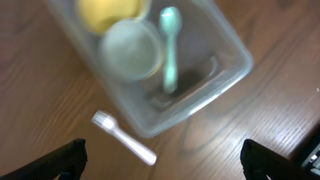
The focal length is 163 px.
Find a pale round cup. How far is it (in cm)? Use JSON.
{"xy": [130, 48], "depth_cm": 20.7}
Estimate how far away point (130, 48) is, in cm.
20.7
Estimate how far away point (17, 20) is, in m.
0.369
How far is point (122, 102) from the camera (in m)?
0.342
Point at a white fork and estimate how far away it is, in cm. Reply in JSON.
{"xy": [122, 137], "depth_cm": 34.5}
